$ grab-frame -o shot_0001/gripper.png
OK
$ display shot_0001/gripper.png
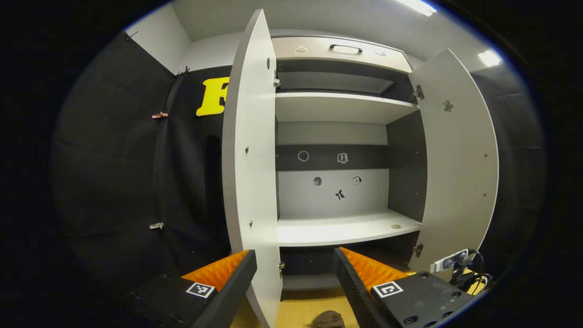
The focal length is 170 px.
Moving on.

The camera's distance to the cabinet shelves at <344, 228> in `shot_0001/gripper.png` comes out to 0.48 m.
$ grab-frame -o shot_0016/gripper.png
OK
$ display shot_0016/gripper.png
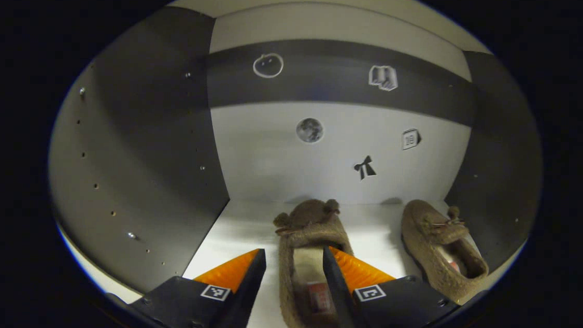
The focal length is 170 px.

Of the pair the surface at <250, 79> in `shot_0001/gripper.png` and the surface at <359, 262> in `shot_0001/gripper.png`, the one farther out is the surface at <250, 79> in `shot_0001/gripper.png`.
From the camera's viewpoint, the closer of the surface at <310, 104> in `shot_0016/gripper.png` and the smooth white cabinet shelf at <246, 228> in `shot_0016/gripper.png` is the surface at <310, 104> in `shot_0016/gripper.png`.
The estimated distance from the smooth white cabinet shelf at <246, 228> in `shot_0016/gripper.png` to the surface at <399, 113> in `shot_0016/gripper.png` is 0.32 m.
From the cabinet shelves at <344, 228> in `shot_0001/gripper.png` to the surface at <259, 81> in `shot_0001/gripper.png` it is 0.51 m.
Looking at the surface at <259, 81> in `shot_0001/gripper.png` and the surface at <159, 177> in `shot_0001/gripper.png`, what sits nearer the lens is the surface at <259, 81> in `shot_0001/gripper.png`.
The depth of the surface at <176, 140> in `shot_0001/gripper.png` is 0.81 m.
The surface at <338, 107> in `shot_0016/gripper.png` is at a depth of 0.21 m.
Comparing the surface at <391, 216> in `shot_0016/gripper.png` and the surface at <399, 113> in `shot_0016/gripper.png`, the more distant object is the surface at <391, 216> in `shot_0016/gripper.png`.
